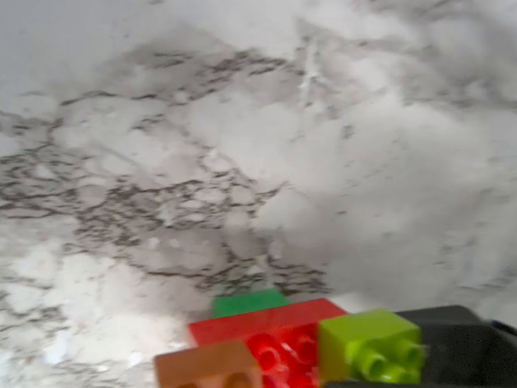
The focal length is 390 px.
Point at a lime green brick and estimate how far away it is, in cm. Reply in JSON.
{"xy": [369, 346], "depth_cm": 13.4}
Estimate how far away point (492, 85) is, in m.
0.23
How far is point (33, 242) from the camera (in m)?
0.15
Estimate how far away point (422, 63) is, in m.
0.21
